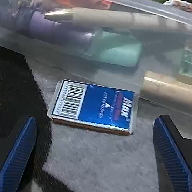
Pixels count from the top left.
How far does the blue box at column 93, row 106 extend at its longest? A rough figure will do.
5cm
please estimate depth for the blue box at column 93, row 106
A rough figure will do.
13cm
